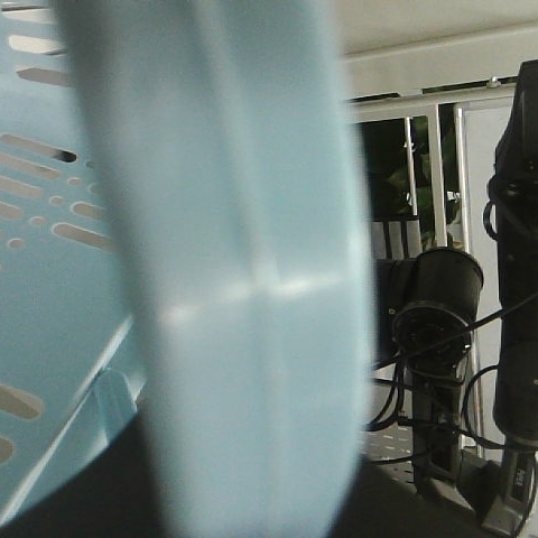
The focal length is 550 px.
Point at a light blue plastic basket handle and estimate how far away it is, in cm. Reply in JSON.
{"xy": [219, 128], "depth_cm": 5.7}
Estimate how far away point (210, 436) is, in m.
0.06
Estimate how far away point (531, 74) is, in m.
0.35
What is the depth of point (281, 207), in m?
0.06
